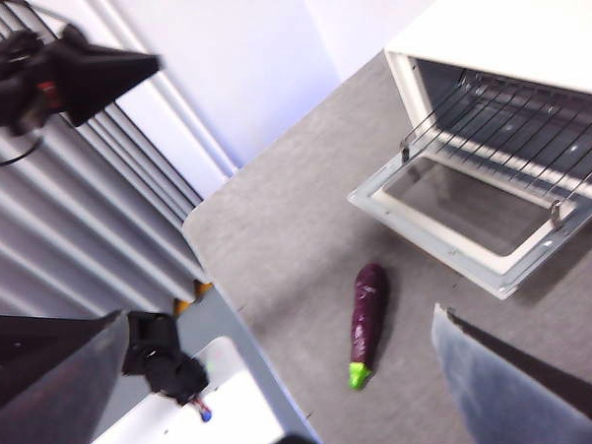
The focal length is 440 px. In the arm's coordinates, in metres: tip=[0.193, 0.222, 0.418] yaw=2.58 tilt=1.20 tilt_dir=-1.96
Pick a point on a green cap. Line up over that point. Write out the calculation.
Green cap: at (359, 371)
Where the gripper would land: below the image
Error right in the image ~ -0.070 m
Error up in the image ~ 0.188 m
Image right, in the arm's axes = (cos(yaw), sin(yaw)) = (cos(2.58), sin(2.58)) = (-0.846, 0.533)
Image up, in the arm's axes = (-sin(yaw), cos(yaw)) = (-0.533, -0.846)
Move = error right * image right + error up * image up = -0.070 * (-0.846, 0.533) + 0.188 * (-0.533, -0.846) = (-0.041, -0.196) m
Target = tip + move = (0.193, 0.222) + (-0.041, -0.196) = (0.152, 0.026) m
Length of the move = sqrt((-0.041)**2 + (-0.196)**2) = 0.200 m
Lined up to begin with (within 0.02 m)? 0.200 >= 0.02, so no
